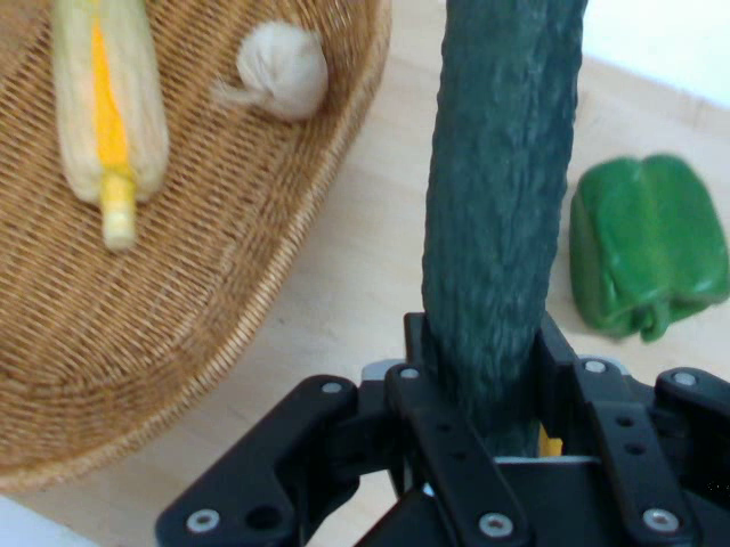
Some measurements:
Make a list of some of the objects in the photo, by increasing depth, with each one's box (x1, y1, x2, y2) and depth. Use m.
green bell pepper: [569, 155, 730, 342]; 0.319 m
corn cob: [52, 0, 169, 251]; 0.344 m
white garlic bulb: [213, 22, 328, 121]; 0.358 m
brown wicker basket: [0, 0, 390, 491]; 0.370 m

